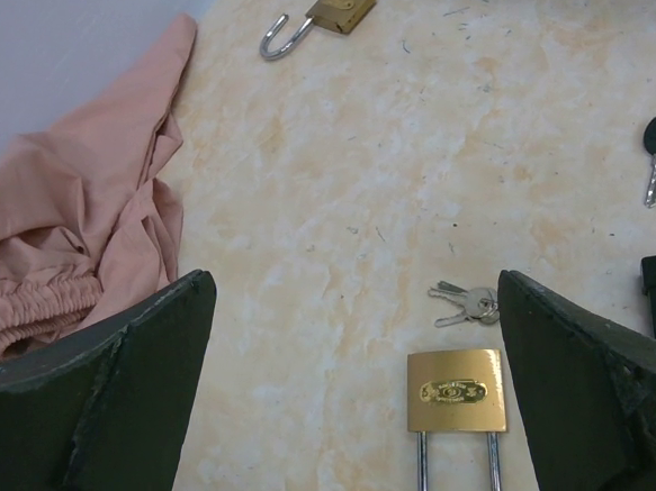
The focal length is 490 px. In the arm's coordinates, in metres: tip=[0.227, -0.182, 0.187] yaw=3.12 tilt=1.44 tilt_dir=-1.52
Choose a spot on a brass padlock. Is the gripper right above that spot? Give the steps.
Brass padlock: pixel (455, 378)
Going straight down, the gripper lands at: (490, 388)
Offset right in the image ≈ -0.019 m
Offset up in the image ≈ 0.008 m
Image right, in the arm's axes = (cos(yaw), sin(yaw)) = (cos(3.12), sin(3.12)) = (-1.000, 0.022)
Image up, in the arm's axes = (-sin(yaw), cos(yaw)) = (-0.022, -1.000)
Move = offset right · image right + offset up · image up = -0.019 · (-1.000, 0.022) + 0.008 · (-0.022, -1.000) = (0.019, -0.008) m
Goal = tip + move = (0.227, -0.182) + (0.019, -0.008) = (0.246, -0.190) m
Length of the move = √(0.019² + (-0.008)²) = 0.021 m
Lined up (within 0.02 m)? 0.021 ≥ 0.02, so no
